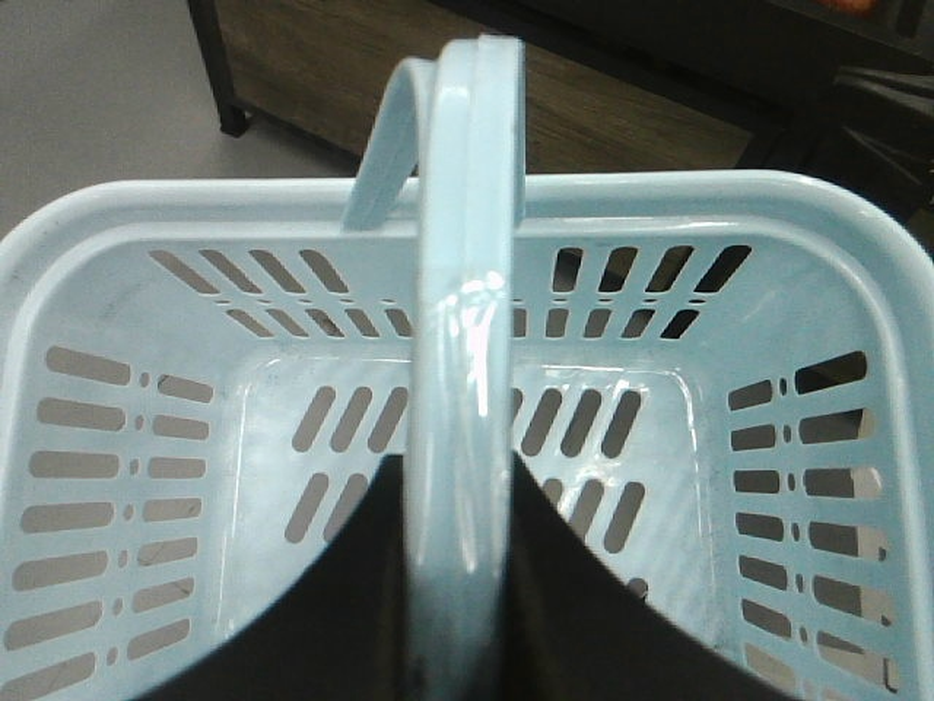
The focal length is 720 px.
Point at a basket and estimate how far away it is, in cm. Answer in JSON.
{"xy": [215, 365], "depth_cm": 32.3}
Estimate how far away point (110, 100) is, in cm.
164.9
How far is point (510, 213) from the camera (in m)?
0.102
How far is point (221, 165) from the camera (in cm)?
156.5
